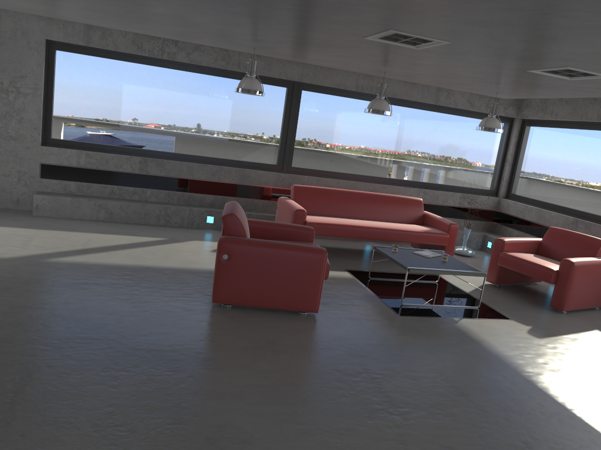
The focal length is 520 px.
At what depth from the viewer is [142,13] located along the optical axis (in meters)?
5.11

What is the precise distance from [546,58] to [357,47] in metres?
1.79

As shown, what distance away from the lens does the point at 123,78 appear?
7.78 meters

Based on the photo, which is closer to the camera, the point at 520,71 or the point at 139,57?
the point at 520,71

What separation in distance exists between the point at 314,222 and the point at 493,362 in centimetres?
324

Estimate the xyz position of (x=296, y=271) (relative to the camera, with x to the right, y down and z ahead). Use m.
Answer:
(-0.04, 0.44, 4.89)

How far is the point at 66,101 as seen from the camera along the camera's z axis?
7.63 meters

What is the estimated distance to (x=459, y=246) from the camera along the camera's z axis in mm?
8945

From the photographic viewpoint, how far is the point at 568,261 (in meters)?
6.20

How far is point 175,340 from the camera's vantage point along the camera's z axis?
13.4 ft

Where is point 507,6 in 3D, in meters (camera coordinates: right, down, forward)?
(1.23, -1.29, 3.07)

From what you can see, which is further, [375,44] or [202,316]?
[375,44]

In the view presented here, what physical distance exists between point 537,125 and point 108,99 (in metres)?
7.22

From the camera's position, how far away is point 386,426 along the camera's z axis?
330 centimetres

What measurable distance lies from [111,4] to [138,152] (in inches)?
131

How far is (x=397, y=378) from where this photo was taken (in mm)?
3975

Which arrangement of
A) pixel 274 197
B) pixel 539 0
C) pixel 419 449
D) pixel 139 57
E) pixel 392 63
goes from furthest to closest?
1. pixel 274 197
2. pixel 139 57
3. pixel 392 63
4. pixel 419 449
5. pixel 539 0

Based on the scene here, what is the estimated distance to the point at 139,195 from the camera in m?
8.06

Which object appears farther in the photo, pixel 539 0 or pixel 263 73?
pixel 263 73

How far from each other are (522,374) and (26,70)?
7.25 m

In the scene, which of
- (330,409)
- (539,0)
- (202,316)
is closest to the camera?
(539,0)

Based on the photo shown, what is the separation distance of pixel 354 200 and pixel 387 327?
11.2 feet

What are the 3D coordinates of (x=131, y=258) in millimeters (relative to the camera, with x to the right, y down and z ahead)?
(-1974, 386, 6066)
